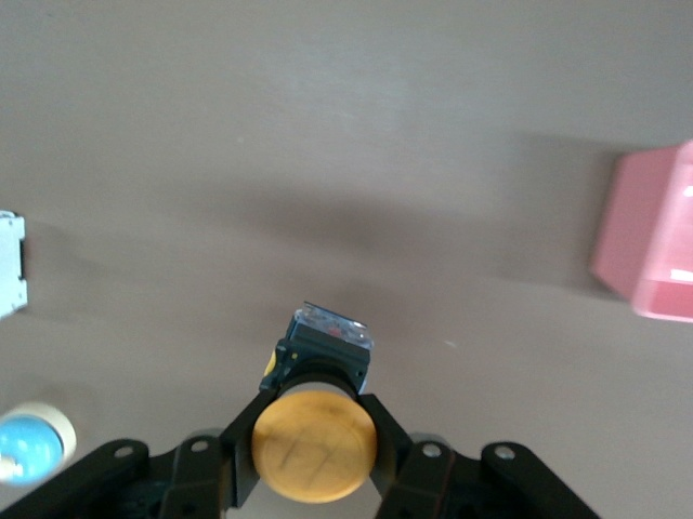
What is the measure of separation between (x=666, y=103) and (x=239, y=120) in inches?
11.95

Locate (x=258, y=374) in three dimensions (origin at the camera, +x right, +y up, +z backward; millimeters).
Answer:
(-76, -95, -349)

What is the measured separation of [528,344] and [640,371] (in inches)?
3.86

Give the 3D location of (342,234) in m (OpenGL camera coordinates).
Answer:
(-0.005, 0.021, -0.320)

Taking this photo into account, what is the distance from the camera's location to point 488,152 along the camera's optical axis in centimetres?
30.4

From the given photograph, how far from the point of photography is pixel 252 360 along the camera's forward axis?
34.6cm

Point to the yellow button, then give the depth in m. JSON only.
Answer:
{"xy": [314, 444], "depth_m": 0.119}

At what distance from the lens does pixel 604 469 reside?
0.366m

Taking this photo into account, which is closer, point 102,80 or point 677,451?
point 102,80

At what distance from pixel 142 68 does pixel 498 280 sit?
1.002 ft

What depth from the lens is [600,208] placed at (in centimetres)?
31.2

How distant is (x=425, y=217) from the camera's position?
1.037ft

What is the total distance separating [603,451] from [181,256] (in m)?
0.393

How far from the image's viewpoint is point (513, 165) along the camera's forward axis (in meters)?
0.306

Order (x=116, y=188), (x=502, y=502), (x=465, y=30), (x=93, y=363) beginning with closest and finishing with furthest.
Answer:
(x=502, y=502) < (x=465, y=30) < (x=116, y=188) < (x=93, y=363)

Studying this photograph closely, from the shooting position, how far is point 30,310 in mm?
339

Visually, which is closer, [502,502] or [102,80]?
[502,502]

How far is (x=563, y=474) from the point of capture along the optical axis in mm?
368
